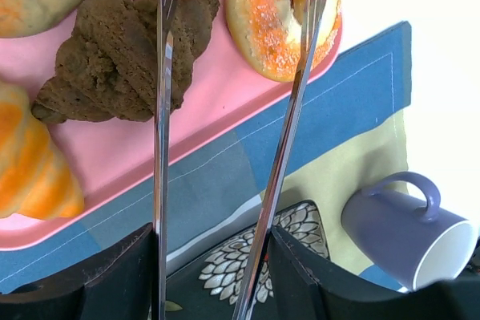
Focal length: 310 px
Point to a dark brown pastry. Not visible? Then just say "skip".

(125, 52)

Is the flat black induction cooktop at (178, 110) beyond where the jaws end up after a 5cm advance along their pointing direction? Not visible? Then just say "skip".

skip

